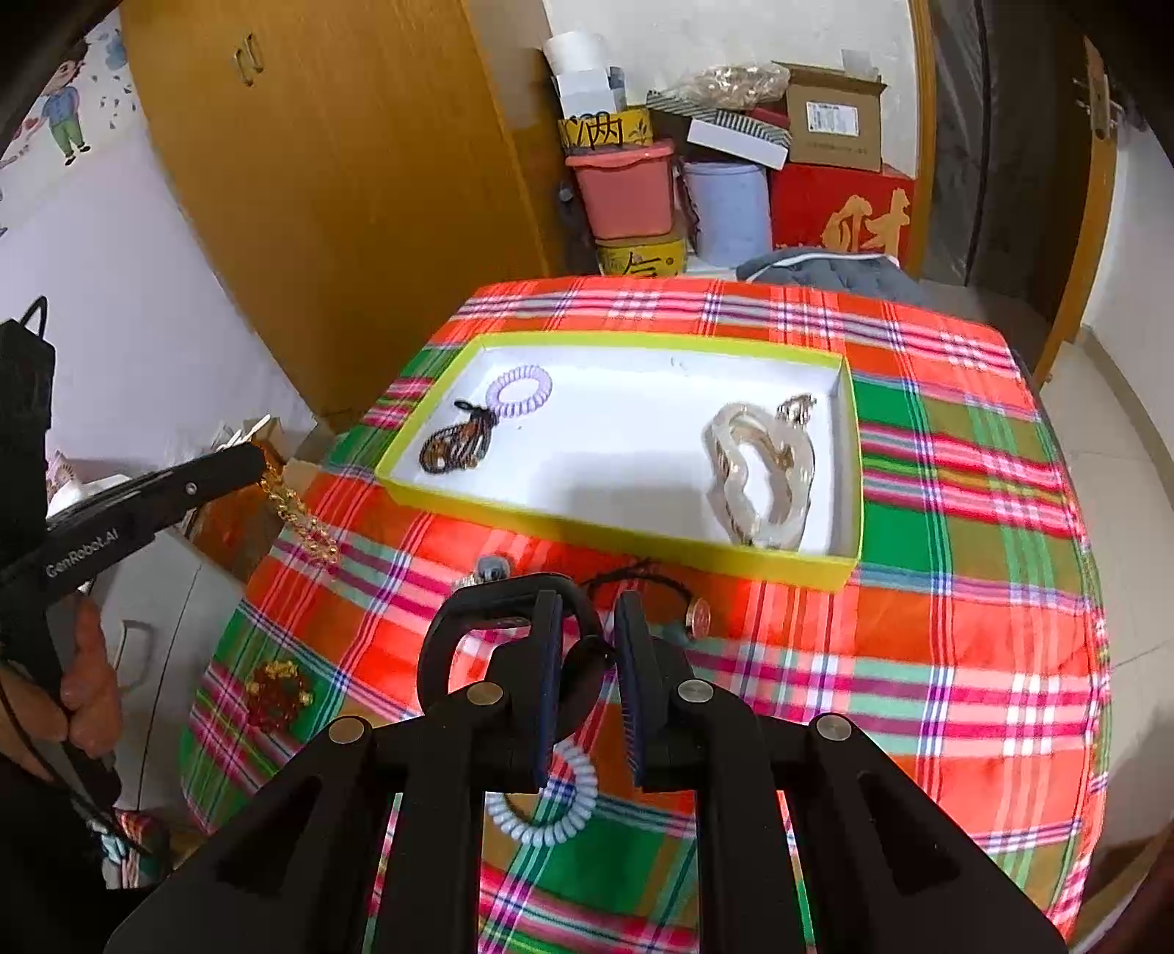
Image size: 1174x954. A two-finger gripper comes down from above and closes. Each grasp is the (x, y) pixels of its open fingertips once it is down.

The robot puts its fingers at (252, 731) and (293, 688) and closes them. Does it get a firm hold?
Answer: No

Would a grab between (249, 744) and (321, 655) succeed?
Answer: Yes

